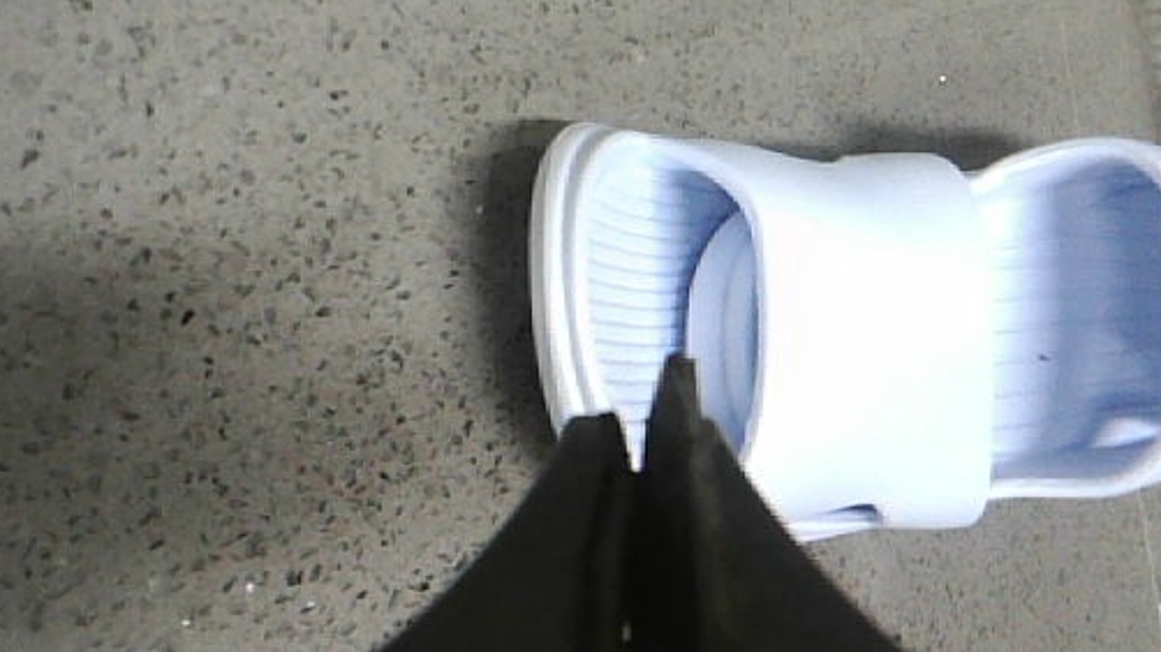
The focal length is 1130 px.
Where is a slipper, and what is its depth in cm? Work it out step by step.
Position in the image: (921, 341)
Edges: (929, 526), (939, 159)
Span in the image = sqrt((939 - 929)^2 + (526 - 159)^2) = 367 px
True span ≈ 9.4 cm
Distance from the camera = focal length * true span / span in the image = 1130 * 9.4 / 367 = 28.9 cm
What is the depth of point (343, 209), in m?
0.223
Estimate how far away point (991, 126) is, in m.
0.442
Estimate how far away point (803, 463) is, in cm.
24.9
